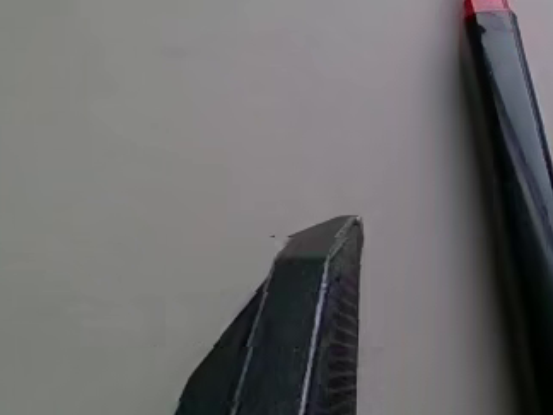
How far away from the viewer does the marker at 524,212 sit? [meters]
approximately 0.098 meters
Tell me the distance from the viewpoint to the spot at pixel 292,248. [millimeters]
approximately 83 millimeters
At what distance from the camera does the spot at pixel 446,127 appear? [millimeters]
approximately 116 millimeters
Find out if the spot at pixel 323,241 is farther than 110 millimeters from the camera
no
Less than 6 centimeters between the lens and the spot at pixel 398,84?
no
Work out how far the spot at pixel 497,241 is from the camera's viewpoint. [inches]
approximately 4.0 inches
